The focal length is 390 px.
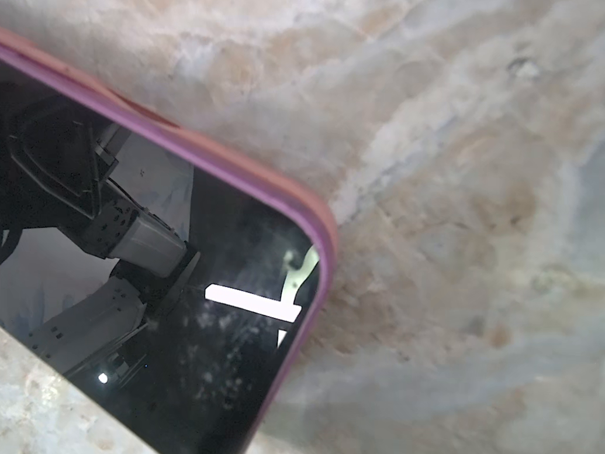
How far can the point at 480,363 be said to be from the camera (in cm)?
8.8

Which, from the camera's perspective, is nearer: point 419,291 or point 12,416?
point 419,291

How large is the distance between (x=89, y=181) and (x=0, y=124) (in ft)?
0.092

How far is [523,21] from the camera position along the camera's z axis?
76mm

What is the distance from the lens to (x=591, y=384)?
0.279 feet

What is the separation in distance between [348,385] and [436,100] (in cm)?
6.1

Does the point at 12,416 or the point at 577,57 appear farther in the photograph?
the point at 12,416

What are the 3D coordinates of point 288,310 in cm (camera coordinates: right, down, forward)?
(-0.4, 1.7, 8.5)

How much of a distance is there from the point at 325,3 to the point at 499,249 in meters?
0.055

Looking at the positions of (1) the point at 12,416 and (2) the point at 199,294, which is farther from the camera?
(1) the point at 12,416

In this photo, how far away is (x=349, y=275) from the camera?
9.0 cm

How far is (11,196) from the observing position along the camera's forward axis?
3.68 inches

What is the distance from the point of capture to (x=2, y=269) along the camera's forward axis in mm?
100

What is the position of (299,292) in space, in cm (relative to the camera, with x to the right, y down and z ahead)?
(-0.1, 1.3, 8.4)

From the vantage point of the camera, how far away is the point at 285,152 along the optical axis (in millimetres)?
88

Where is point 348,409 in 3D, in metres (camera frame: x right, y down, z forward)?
(0.011, 0.043, 0.097)

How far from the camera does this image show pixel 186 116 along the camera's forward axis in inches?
3.59

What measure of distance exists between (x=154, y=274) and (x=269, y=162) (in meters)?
0.036

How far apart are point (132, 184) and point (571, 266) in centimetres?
8.9

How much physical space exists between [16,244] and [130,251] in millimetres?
37

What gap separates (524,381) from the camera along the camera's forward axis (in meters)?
0.087
